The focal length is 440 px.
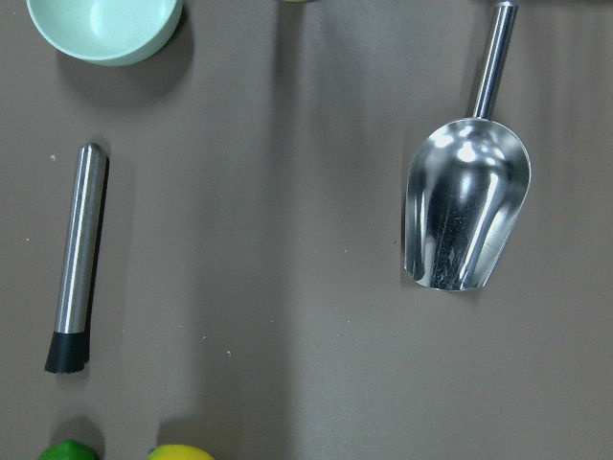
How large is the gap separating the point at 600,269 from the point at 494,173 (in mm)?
133

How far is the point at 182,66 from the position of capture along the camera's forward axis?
0.42 metres

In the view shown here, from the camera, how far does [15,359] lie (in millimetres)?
416

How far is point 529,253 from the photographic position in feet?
1.28

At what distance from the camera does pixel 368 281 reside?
15.72 inches

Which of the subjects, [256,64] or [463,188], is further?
[256,64]

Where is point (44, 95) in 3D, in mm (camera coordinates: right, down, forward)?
(-254, -129, 426)

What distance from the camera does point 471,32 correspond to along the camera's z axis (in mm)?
402

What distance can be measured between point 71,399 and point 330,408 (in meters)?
0.24

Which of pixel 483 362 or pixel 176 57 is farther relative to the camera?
pixel 176 57

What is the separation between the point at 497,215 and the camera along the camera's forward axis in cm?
36.5

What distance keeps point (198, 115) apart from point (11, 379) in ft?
1.00

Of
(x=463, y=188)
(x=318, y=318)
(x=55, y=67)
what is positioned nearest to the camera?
(x=463, y=188)

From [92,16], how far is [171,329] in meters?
0.30

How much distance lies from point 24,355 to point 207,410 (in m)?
0.18

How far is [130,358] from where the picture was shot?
41.0cm

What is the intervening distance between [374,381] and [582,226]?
0.23m

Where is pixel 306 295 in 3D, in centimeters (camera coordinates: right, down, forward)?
(-0.2, 6.1, 40.2)

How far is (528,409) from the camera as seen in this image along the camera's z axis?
1.264ft

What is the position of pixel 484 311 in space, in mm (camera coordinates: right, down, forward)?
(156, 74, 391)

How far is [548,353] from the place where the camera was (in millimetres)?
386

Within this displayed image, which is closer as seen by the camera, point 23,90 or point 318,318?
point 318,318

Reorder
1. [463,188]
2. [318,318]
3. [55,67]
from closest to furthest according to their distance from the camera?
[463,188]
[318,318]
[55,67]
